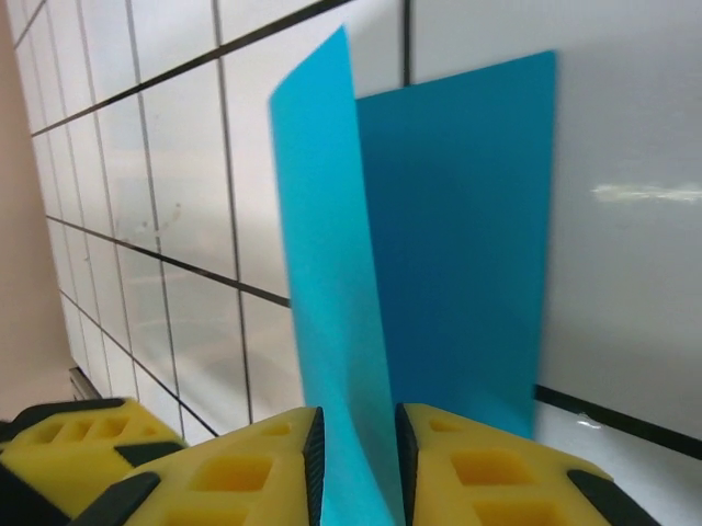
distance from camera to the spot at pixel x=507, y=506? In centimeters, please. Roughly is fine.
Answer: 6 cm
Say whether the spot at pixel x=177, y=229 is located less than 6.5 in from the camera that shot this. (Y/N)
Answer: N
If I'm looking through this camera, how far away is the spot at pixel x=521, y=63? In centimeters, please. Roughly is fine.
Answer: 9 cm
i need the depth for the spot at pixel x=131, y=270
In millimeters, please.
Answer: 324 mm
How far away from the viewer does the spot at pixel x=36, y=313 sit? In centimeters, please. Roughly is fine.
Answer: 60 cm
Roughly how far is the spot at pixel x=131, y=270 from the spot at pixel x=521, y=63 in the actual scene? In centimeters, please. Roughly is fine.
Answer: 31 cm
